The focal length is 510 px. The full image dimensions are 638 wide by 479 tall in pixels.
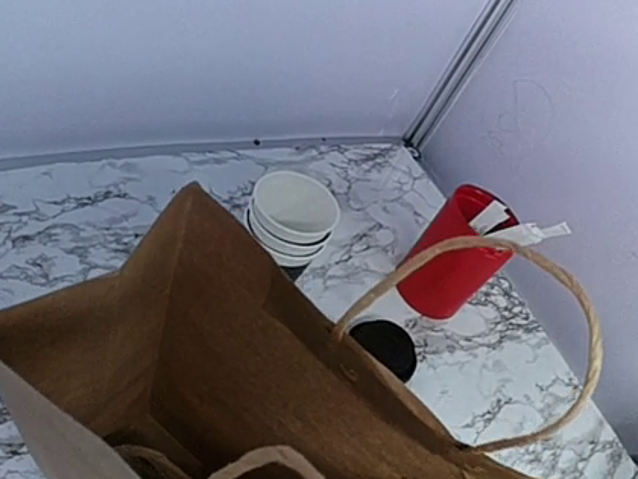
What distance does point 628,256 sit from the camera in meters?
0.68

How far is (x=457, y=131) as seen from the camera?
92.6 cm

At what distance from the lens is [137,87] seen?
62.1cm

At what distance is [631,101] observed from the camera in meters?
0.64

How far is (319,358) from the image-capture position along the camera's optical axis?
0.785 ft

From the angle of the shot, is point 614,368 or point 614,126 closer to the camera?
point 614,126

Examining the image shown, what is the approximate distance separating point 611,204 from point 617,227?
0.120 feet

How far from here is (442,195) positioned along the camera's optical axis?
0.88 m

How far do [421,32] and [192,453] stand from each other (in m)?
0.70

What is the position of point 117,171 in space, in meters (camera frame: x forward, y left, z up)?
(0.632, 0.263, 0.088)

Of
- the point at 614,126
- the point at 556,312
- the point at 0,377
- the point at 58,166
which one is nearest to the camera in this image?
the point at 0,377

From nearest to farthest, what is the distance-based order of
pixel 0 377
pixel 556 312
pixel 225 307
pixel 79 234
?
pixel 0 377
pixel 225 307
pixel 79 234
pixel 556 312

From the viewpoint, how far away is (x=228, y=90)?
0.70 m

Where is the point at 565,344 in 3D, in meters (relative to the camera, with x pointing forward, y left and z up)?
(0.791, -0.418, -0.180)

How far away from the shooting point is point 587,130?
2.340 feet

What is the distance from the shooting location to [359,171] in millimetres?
833

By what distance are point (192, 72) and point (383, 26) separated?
300 millimetres

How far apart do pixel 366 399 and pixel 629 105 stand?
662 millimetres

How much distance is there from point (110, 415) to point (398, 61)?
0.70 metres

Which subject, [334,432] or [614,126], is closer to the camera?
[334,432]

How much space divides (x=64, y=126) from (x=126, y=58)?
0.412 ft

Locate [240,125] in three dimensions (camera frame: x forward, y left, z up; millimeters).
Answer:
(767, 120, 174)

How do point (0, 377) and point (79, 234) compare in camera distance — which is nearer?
point (0, 377)
